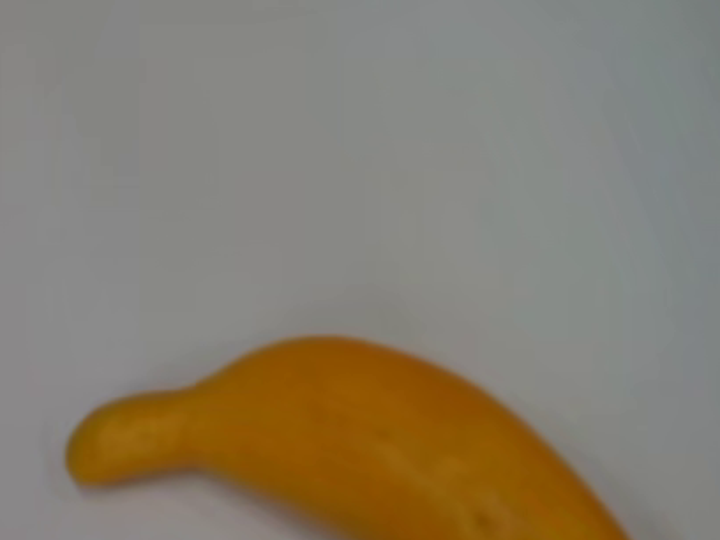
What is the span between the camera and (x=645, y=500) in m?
0.222

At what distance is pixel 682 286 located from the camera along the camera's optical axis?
0.242 m

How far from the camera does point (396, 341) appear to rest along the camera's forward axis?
0.237 metres

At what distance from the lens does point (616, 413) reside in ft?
0.752

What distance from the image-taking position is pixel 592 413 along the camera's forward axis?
0.229 m

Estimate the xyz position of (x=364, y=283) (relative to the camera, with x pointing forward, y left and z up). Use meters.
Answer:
(0.243, -0.001, -0.003)

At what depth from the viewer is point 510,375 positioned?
0.233 metres

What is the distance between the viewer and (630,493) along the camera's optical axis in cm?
22.2

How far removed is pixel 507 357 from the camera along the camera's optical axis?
0.771 ft

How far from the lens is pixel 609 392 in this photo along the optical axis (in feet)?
0.759
